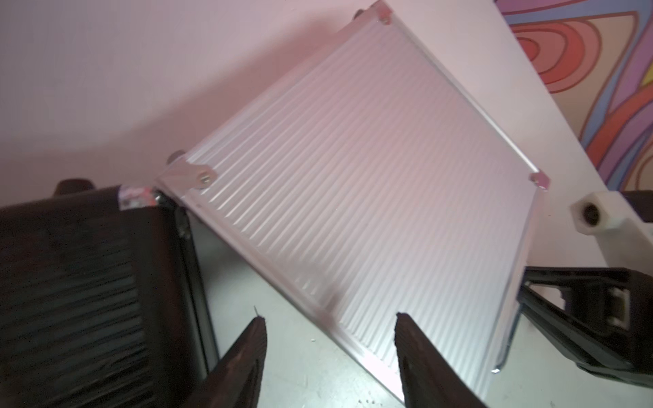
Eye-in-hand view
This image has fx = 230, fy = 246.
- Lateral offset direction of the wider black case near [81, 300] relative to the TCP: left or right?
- Left.
